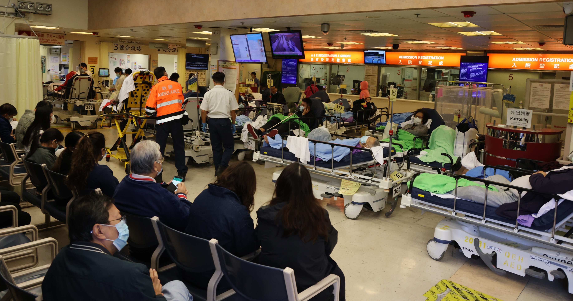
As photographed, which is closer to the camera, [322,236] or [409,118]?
[322,236]

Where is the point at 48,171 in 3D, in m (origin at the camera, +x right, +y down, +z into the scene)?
(-2.02, 0.18, 3.59)

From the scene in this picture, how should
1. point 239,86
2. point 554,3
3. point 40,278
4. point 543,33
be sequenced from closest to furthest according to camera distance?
point 40,278 → point 554,3 → point 543,33 → point 239,86

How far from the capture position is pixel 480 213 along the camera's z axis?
3991mm

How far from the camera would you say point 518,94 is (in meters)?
13.6

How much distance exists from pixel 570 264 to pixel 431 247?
1.12 meters

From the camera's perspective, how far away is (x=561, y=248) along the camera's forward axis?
11.7 feet

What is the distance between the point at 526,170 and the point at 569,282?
1222mm

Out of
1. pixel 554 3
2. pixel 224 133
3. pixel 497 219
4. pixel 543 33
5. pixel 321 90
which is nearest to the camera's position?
pixel 497 219

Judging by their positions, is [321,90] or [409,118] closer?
[409,118]

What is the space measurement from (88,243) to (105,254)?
0.08 metres

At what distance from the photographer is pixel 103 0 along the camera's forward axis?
415 inches

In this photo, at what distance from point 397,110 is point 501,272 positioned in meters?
11.9

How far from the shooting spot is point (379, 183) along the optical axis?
5173 mm

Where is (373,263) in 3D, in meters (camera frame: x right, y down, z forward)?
(0.82, 1.07, 4.08)

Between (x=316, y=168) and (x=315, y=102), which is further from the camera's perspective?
(x=315, y=102)

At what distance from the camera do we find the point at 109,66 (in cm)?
1690

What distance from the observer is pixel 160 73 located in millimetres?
6657

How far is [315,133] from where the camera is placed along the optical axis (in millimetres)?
6145

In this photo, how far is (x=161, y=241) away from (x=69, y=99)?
10038mm

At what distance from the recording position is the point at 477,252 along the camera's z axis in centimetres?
398

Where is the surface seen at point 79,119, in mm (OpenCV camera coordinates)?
(-5178, -781, 10577)

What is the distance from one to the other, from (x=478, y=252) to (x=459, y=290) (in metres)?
0.47
